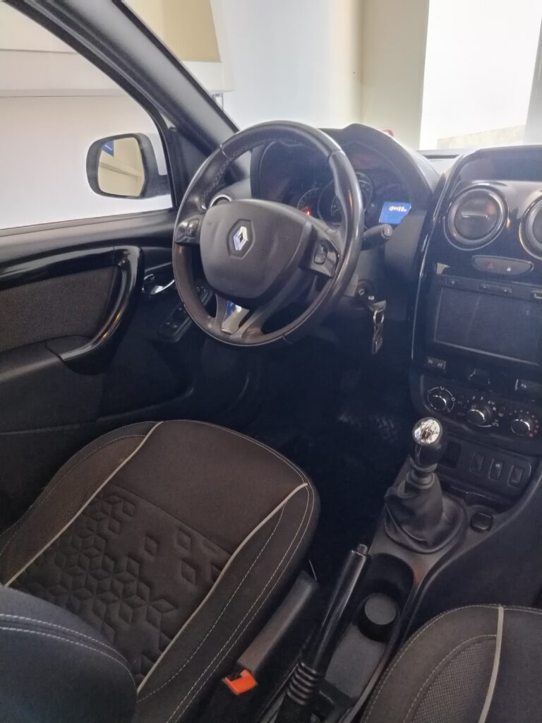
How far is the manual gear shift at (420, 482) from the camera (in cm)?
77.7
